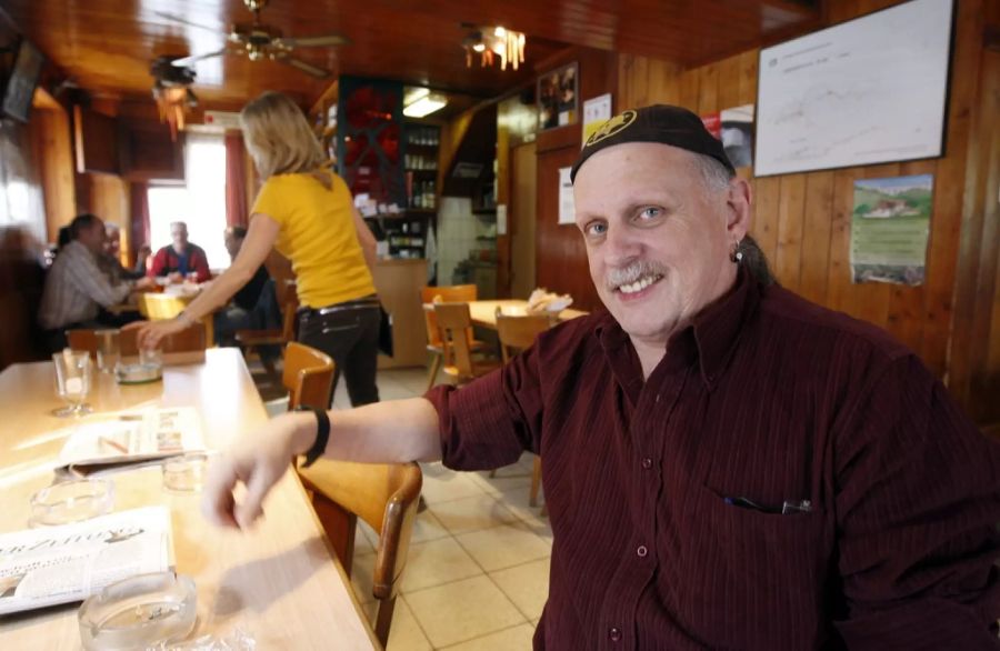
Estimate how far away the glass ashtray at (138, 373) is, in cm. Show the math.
Opposite edges: (114, 374), (162, 372)
Physical span ≈ 14.3 cm
Span in pixels = √((162 − 114)² + (374 − 372)²) = 48 px
Focal length ≈ 620 px
Depth = focal length × physical span / span in pixels = 620 × 14.3 / 48 = 184.7 cm
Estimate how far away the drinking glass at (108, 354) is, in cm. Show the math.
Opposite edges: (106, 329), (109, 374)
Physical span ≈ 14.0 cm
Span in pixels = √((109 − 106)² + (374 − 329)²) = 45 px
Depth = focal length × physical span / span in pixels = 620 × 14.0 / 45 = 192.9 cm
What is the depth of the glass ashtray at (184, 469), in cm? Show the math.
Opposite edges: (161, 466), (206, 466)
Physical span ≈ 7.8 cm
Span in pixels = 206 − 161 = 45 px
Depth = focal length × physical span / span in pixels = 620 × 7.8 / 45 = 107.5 cm
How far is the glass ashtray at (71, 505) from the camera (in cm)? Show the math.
Opposite edges: (30, 507), (113, 495)
Physical span ≈ 13.0 cm
Span in pixels = √((113 − 30)² + (507 − 495)²) = 84 px
Depth = focal length × physical span / span in pixels = 620 × 13.0 / 84 = 96.0 cm
